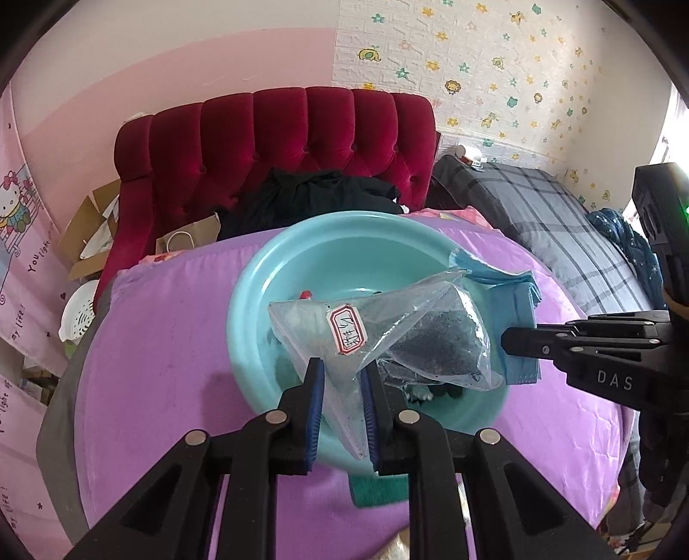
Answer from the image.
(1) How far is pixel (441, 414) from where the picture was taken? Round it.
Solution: 0.20 m
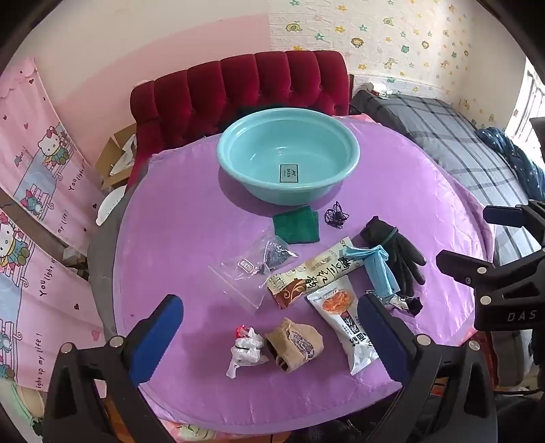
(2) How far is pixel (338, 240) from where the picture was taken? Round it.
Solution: 0.35 m
